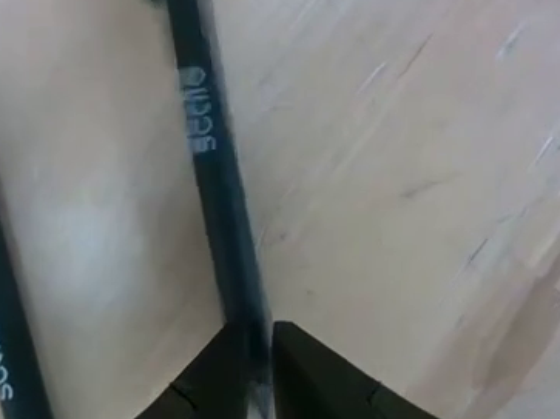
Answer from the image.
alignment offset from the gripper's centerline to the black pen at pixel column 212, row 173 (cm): 1.2 left and 3.6 up
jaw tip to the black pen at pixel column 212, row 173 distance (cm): 4.1
